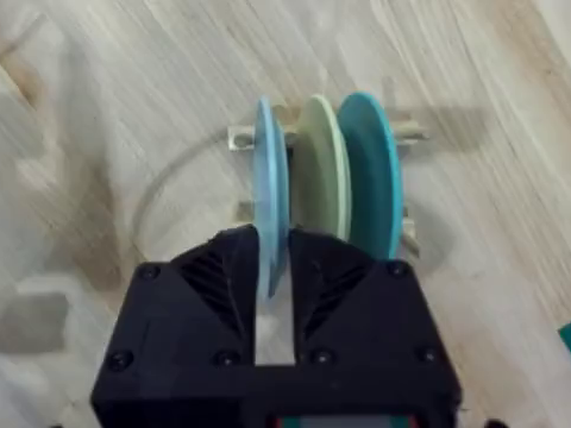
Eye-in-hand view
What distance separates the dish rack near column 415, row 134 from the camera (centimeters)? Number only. 30
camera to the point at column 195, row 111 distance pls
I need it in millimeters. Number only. 297
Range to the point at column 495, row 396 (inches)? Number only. 14
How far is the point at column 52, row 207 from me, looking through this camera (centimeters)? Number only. 31
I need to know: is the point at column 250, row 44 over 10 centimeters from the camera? Yes
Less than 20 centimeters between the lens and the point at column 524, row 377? No
